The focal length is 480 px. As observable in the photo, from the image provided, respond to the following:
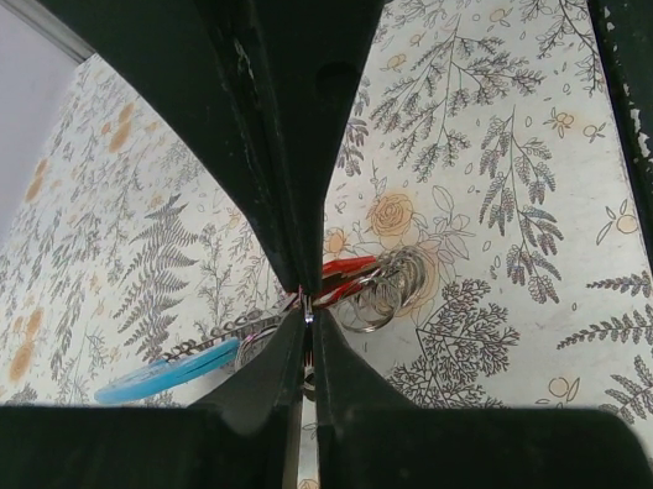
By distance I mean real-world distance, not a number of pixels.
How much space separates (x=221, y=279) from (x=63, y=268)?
25.5cm

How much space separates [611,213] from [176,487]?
0.716 feet

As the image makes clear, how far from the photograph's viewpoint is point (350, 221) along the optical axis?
0.944 ft

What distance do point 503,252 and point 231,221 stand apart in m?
0.203

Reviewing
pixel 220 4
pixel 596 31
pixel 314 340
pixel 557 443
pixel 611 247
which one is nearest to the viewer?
pixel 557 443

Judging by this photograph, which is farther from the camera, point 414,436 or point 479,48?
point 479,48

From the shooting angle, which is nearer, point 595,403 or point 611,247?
point 595,403

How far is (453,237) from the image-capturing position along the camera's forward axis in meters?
0.243

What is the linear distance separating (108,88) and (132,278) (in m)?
0.371

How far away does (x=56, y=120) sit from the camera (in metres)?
0.733

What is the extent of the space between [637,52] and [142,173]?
0.414 m

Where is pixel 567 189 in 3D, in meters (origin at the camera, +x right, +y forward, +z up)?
(0.109, 0.219, 0.025)

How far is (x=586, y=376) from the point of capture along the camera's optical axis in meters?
0.182

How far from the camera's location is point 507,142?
0.248 meters

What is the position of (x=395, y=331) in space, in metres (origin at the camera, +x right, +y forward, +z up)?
(0.034, 0.239, -0.043)

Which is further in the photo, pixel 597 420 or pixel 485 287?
pixel 485 287

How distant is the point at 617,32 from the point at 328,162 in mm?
213

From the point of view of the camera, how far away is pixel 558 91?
0.244 metres

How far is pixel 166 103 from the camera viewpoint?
84mm

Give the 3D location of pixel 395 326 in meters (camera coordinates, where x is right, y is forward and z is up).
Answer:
(0.034, 0.240, -0.041)

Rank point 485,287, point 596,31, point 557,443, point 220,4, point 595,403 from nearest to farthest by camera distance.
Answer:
point 557,443, point 220,4, point 595,403, point 485,287, point 596,31

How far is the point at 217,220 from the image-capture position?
1.208ft

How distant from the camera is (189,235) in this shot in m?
0.382
